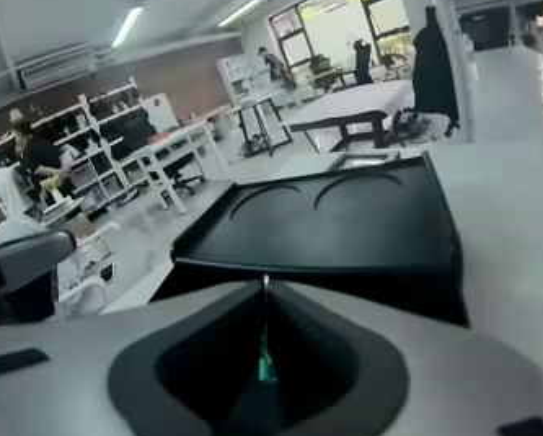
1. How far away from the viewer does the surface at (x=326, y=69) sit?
412 centimeters
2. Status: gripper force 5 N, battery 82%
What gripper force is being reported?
5 N
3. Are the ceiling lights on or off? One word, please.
On
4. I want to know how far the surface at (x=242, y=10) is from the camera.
357 centimeters
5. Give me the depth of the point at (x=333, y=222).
20 centimeters
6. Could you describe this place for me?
It's a bright indoor workspace, seen at a tilt, with several tables, chairs and shelves full of items along the far side. A black tray with two curved lines on it sits on a pale surface just ahead of the gripper. Big windows let in daylight, and someone in dark clothes is over on the left.
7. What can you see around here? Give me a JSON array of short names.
["black tray", "tables", "shelves", "chairs", "windows", "ceiling lights", "people", "gripper"]
